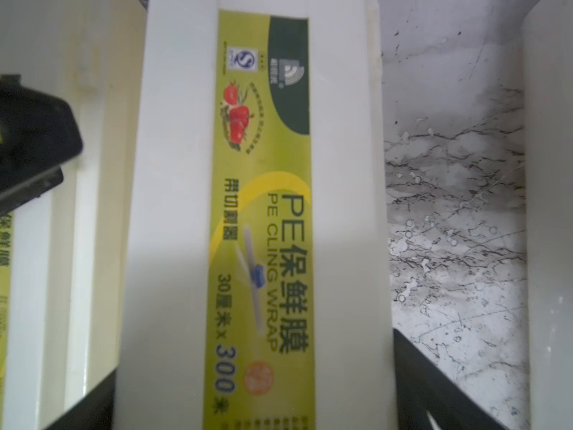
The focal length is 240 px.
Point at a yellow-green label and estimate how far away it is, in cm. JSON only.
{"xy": [259, 333], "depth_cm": 7.1}
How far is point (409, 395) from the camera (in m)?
0.073
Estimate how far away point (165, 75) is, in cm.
7.7
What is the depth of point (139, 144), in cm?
7.4
